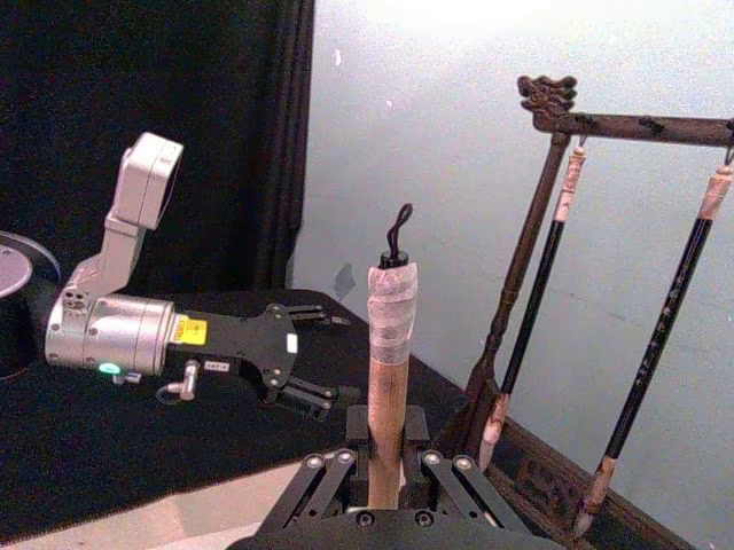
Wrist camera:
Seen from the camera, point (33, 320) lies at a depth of 30 cm.
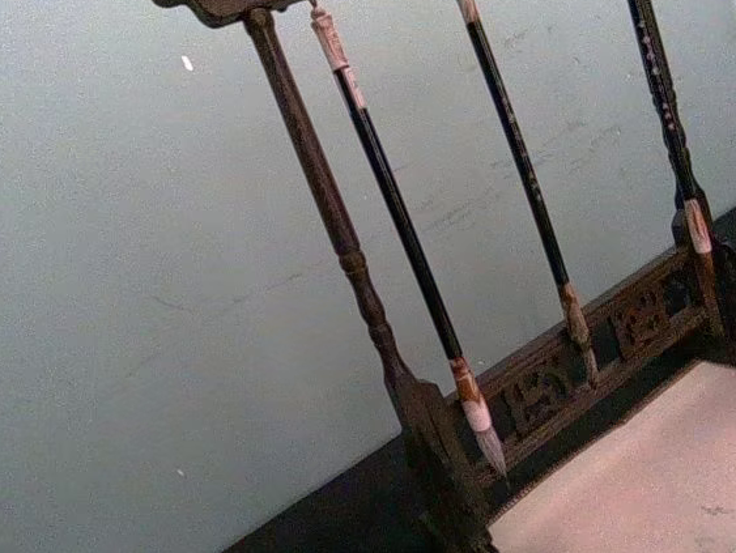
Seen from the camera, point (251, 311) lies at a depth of 40 cm.
